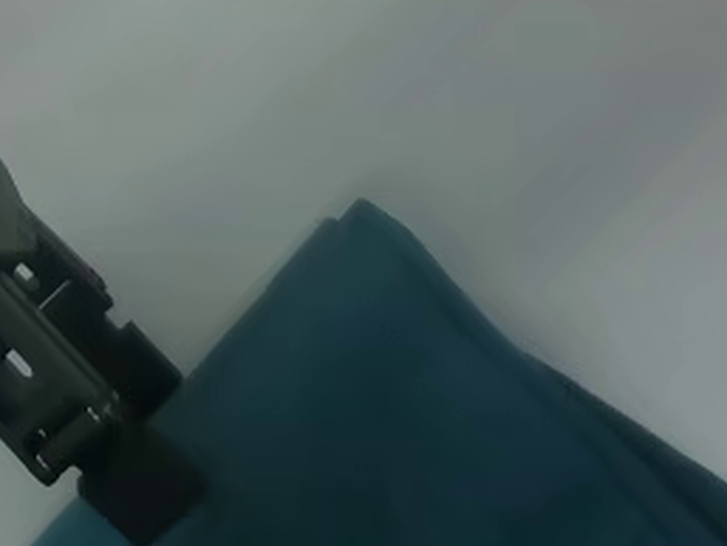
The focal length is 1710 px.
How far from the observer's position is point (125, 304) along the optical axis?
1.308 ft

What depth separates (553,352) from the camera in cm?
37.1

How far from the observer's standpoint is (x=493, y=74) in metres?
0.413

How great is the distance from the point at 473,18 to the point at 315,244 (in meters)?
0.077

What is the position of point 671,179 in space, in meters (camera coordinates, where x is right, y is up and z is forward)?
(0.066, 0.020, 0.389)

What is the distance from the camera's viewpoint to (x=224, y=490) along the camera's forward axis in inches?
13.80

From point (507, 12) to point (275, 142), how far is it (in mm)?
63

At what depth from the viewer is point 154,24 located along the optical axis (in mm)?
443

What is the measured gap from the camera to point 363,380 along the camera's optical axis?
0.360m

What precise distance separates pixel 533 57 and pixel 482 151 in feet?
0.091

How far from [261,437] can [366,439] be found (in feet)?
0.073

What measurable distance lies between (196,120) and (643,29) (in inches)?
4.19

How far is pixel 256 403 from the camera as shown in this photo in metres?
0.362

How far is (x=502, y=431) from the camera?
0.349m

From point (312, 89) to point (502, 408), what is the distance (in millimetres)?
108

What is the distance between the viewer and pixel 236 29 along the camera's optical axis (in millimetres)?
437

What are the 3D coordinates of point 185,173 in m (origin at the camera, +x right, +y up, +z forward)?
(-0.043, 0.024, 0.416)

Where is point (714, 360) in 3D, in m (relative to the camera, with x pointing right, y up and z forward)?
(0.071, -0.019, 0.364)
